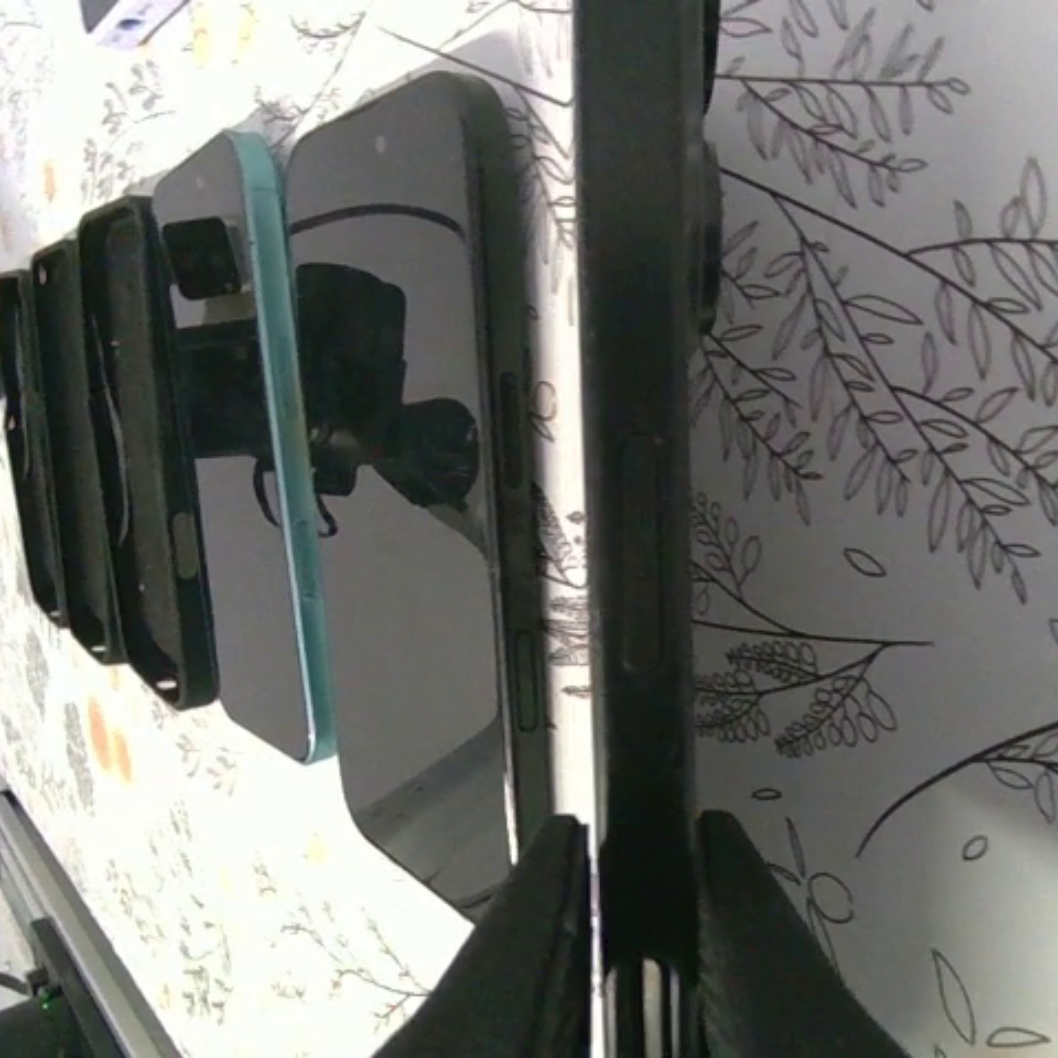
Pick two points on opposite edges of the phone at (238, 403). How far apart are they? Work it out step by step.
Real size ≈ 14.5 cm
Edges: (210, 141), (275, 746)
Size in pixels = √((275 - 210)² + (746 - 141)²) = 608 px
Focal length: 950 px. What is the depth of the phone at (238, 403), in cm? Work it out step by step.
Depth = focal length · real size / size in pixels = 950 · 14.5 / 608 = 22.7 cm
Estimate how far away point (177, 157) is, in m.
0.262
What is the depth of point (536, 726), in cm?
16.0
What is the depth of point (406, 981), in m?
0.219
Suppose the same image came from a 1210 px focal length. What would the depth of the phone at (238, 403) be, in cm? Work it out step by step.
Depth = focal length · real size / size in pixels = 1210 · 14.5 / 608 = 28.9 cm
